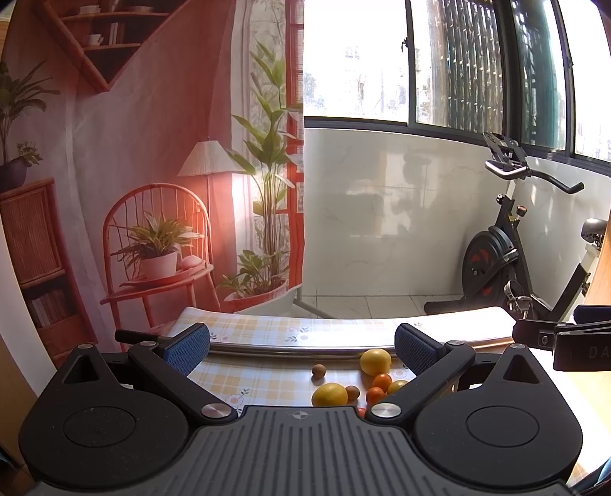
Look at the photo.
what is distance of the surface at column 147, row 104 to the camera

That's 74.3 centimetres.

Please report the distance between the lens and the surface at column 145, row 44.

The depth is 65.0 centimetres.

Who's closer to the camera, the surface at column 106, row 111 or the surface at column 187, row 294?

The surface at column 106, row 111 sits closer.

How far from the camera would you say the surface at column 350, row 379 is?

Around 51.1 centimetres.

How much greater is the camera distance to the surface at column 449, row 233 than to the surface at column 492, row 313?

Looks like 91.0 centimetres.

